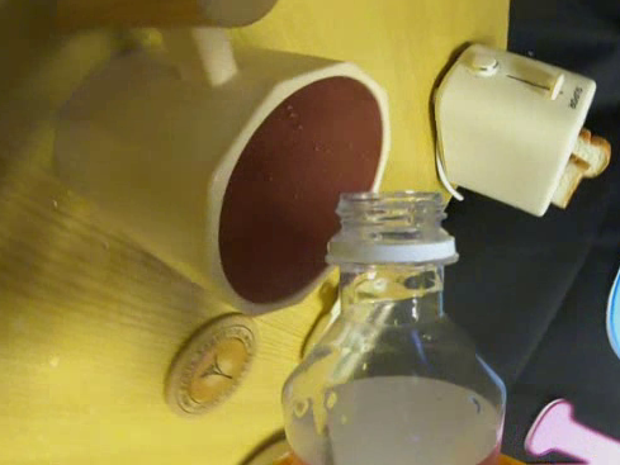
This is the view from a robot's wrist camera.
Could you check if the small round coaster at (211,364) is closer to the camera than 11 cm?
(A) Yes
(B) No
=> B
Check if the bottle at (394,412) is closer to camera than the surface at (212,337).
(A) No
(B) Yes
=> B
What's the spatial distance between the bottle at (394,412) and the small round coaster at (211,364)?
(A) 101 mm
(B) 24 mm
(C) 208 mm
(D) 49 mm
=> C
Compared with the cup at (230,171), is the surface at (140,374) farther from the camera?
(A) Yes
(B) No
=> A
